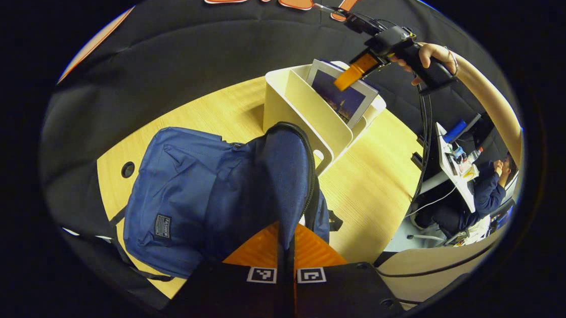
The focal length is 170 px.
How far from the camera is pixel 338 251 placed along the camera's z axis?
315 mm

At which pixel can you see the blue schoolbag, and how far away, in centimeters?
(196, 196), 25.5 centimeters

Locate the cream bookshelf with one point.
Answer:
[307, 115]

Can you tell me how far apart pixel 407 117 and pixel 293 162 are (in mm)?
1444

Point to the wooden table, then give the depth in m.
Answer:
(373, 186), 0.425 m

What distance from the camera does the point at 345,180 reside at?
1.389ft

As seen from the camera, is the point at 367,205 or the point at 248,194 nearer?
the point at 248,194

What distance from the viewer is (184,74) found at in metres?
0.338

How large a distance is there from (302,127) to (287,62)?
47.8 centimetres

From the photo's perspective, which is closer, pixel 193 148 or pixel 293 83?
pixel 193 148

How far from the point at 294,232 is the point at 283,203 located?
1.10 inches

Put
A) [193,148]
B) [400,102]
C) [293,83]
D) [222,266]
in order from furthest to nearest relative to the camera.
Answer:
[400,102] > [293,83] > [193,148] > [222,266]

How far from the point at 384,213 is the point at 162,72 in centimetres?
75.3

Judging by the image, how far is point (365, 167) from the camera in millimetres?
458

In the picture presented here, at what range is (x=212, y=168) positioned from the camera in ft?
0.960

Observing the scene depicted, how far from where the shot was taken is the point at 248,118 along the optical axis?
48.0 cm

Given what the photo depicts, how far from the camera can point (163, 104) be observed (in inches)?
14.62

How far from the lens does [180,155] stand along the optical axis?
275mm

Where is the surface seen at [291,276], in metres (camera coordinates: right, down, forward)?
(0.005, 0.070, 0.064)

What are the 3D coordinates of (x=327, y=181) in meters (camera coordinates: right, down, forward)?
(0.116, 0.068, 0.413)
